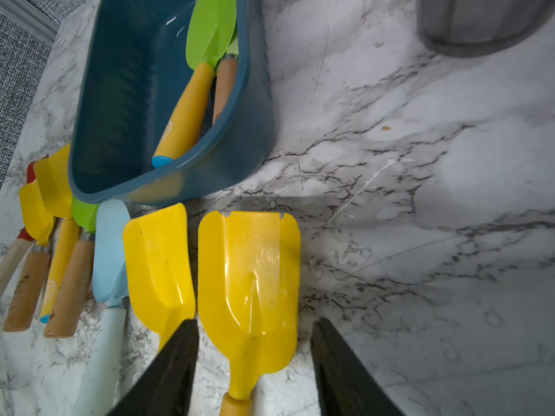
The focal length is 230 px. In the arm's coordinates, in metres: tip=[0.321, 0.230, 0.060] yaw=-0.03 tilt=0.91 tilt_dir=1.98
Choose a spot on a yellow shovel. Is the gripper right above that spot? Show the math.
Yellow shovel: pixel (250, 267)
Where the gripper would land: (289, 323)
Error right in the image: about -0.021 m
Error up in the image: about 0.028 m
Image right, in the arm's axes = (cos(yaw), sin(yaw)) = (cos(-0.03), sin(-0.03)) = (1.000, -0.030)
Image up, in the arm's axes = (-sin(yaw), cos(yaw)) = (0.030, 1.000)
Move = error right * image right + error up * image up = -0.021 * (1.000, -0.030) + 0.028 * (0.030, 1.000) = (-0.020, 0.029) m
Goal = tip + move = (0.321, 0.230) + (-0.020, 0.029) = (0.301, 0.259) m
Length of the move = sqrt((-0.020)^2 + 0.029^2) = 0.035 m
Lined up (within 0.02 m)? 0.035 >= 0.02, so no
